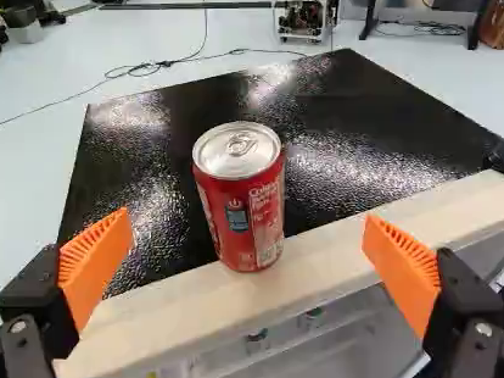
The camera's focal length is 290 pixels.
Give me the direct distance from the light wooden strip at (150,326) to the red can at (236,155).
136 mm.
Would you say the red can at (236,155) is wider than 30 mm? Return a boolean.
True
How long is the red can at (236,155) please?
109 mm.
